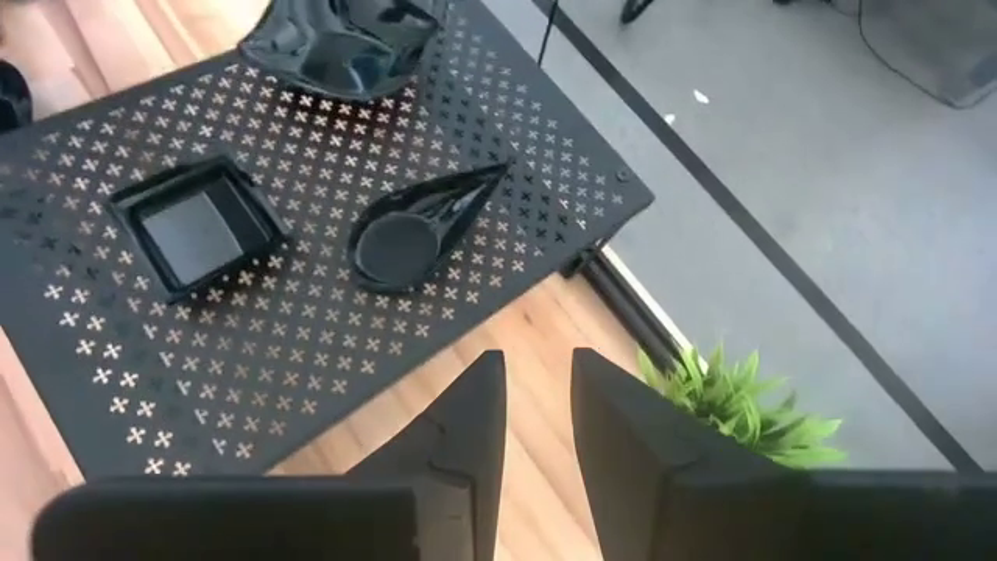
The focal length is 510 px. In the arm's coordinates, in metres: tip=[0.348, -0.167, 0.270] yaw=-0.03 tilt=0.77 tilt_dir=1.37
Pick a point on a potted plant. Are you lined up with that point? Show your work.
Potted plant: at (732, 407)
Going straight down, the gripper lands at: (467, 440)
Offset right in the image ≈ 0.146 m
Offset up in the image ≈ 0.019 m
Image right, in the arm's axes = (cos(yaw), sin(yaw)) = (cos(-0.03), sin(-0.03)) = (1.000, -0.030)
Image up, in the arm's axes = (-sin(yaw), cos(yaw)) = (0.030, 1.000)
Move = offset right × image right + offset up × image up = 0.146 × (1.000, -0.030) + 0.019 × (0.030, 1.000) = (0.147, 0.015) m
New position = tip + move = (0.348, -0.167) + (0.147, 0.015) = (0.495, -0.152) m
Distance to move = √(0.147² + 0.015²) = 0.148 m
Lined up (within 0.02 m)? 0.148 ≥ 0.02, so no
